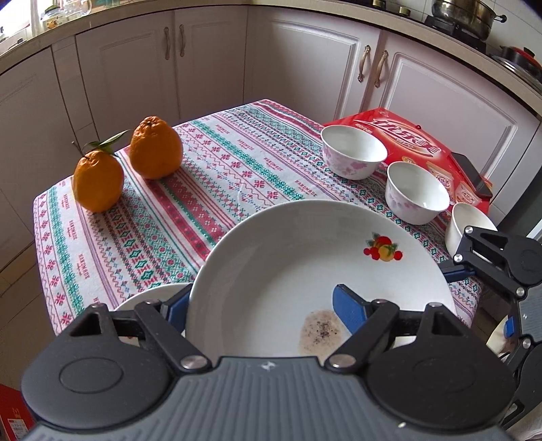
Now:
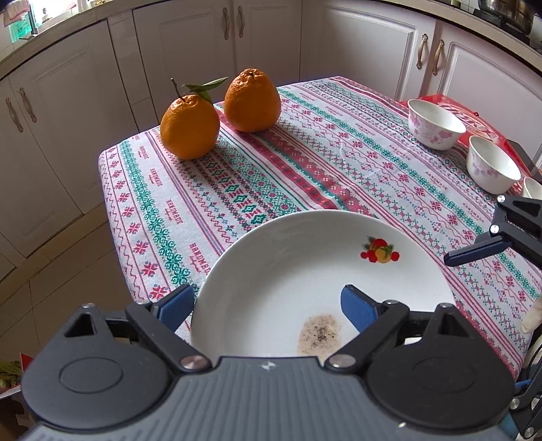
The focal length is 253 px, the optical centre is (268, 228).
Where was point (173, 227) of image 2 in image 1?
[82, 282]
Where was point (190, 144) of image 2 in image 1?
[95, 200]
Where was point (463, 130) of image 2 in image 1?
[384, 156]
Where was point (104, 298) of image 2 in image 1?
hidden
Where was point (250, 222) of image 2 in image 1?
[140, 278]
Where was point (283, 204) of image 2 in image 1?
[169, 259]
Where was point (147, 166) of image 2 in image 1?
[67, 217]
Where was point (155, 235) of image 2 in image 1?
[69, 289]
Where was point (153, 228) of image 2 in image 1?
[68, 282]
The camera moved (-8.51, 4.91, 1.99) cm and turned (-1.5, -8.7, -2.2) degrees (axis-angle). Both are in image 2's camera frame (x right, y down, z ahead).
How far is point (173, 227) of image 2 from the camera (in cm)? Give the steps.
Same point in image 1: (82, 282)
Lens distortion: too large to triangulate
Depth by eye ≈ 24.3 cm
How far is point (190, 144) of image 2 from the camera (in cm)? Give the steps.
Same point in image 1: (95, 200)
Lens distortion: too large to triangulate
Depth by eye ≈ 28.3 cm
